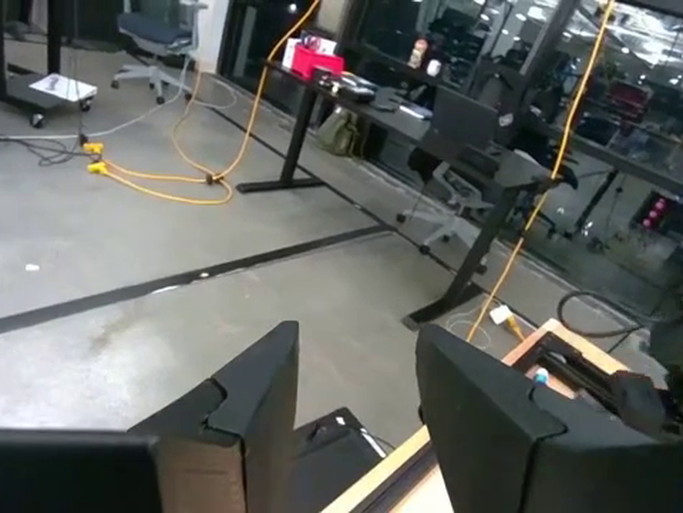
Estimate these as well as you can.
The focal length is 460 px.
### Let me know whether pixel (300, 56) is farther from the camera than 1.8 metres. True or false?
true

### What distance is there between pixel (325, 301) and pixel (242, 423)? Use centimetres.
around 211.1 centimetres

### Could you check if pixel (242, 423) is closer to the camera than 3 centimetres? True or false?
false

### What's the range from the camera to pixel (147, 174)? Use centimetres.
around 262.6 centimetres

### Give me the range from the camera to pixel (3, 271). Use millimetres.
around 1624 millimetres

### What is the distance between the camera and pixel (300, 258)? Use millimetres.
around 2410 millimetres

